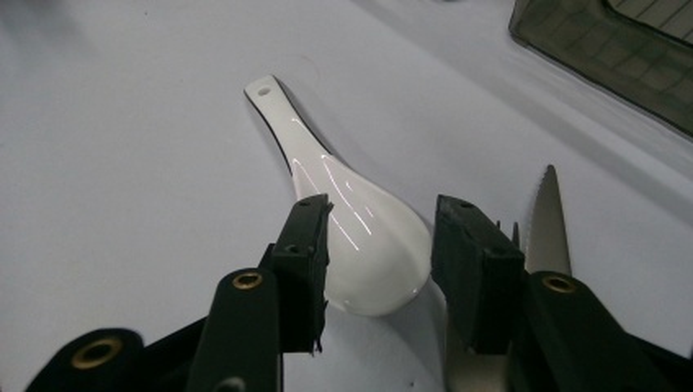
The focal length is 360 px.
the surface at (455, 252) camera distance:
8.4 cm
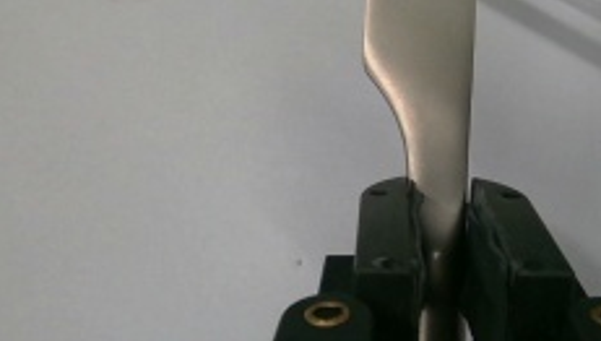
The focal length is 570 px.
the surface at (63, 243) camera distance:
18.6 cm
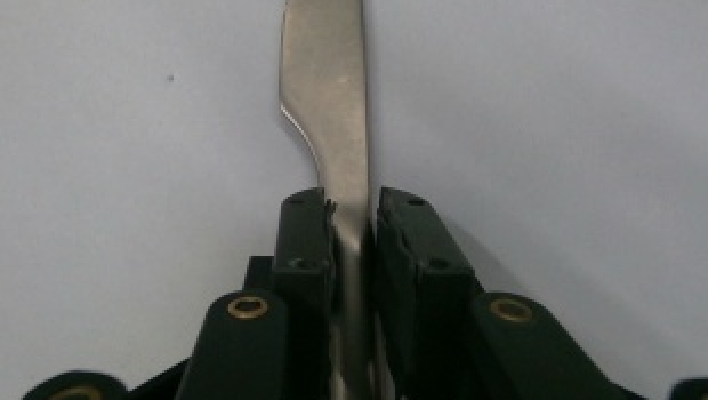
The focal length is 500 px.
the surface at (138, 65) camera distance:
11.9 cm
